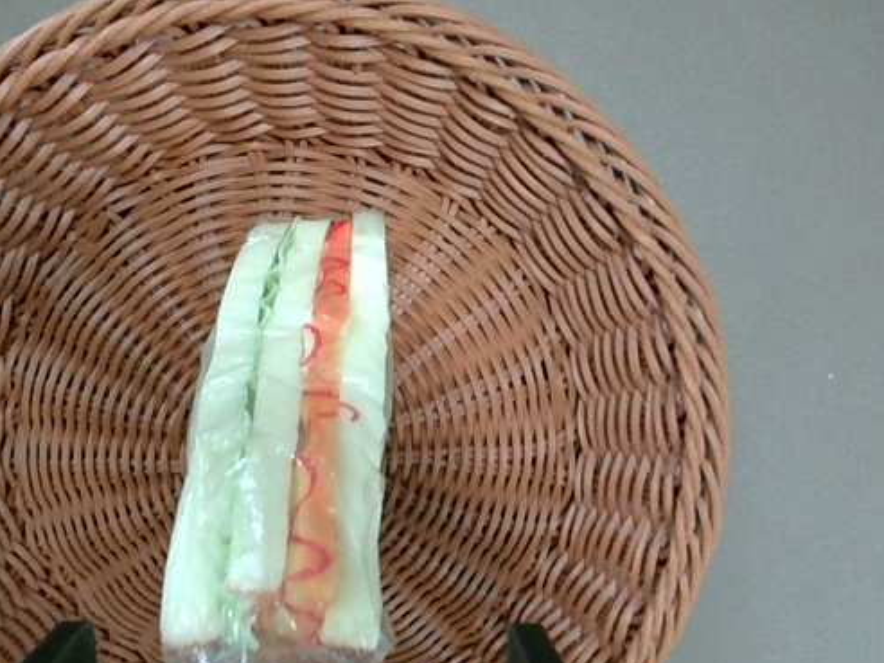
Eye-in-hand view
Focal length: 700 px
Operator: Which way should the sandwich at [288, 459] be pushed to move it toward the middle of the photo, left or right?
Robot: Right
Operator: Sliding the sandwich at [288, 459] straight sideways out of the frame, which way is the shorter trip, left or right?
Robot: Left
